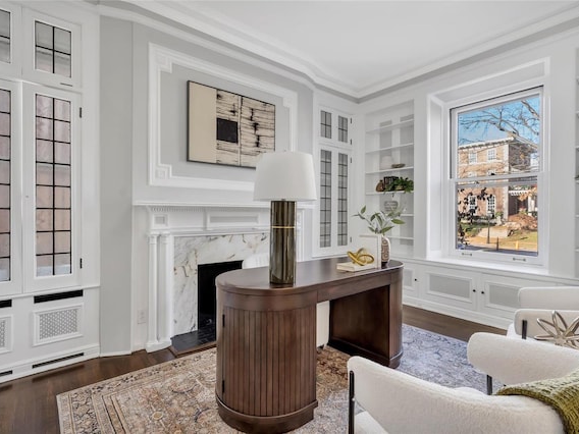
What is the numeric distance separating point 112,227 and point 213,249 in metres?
0.99

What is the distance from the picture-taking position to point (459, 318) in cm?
386

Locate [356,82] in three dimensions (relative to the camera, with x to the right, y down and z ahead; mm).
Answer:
(997, -2015, 4739)

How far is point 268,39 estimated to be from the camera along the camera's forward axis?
3587mm

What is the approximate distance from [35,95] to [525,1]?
4.33 m

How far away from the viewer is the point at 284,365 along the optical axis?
1771 millimetres

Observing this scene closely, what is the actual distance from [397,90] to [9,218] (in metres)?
4.68

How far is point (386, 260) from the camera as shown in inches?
106

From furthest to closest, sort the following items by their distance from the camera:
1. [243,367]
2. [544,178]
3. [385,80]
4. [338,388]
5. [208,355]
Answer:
[385,80] → [544,178] → [208,355] → [338,388] → [243,367]

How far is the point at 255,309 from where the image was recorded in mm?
1739

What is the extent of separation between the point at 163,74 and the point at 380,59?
2.64 meters

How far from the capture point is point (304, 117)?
436cm

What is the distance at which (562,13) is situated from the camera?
3.01 m

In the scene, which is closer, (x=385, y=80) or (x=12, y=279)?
(x=12, y=279)

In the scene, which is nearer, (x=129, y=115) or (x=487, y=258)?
(x=129, y=115)

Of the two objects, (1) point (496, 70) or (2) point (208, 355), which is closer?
(2) point (208, 355)

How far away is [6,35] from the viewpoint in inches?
96.8

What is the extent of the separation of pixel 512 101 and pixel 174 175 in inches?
159

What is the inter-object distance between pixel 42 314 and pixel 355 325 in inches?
101

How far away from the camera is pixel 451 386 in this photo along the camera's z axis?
231 centimetres

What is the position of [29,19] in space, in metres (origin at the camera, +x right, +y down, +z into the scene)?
(-2.05, -1.56, 2.54)

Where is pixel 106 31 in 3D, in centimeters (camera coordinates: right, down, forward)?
(-159, -162, 279)

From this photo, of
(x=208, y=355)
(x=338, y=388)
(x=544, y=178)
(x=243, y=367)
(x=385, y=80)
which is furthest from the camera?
(x=385, y=80)
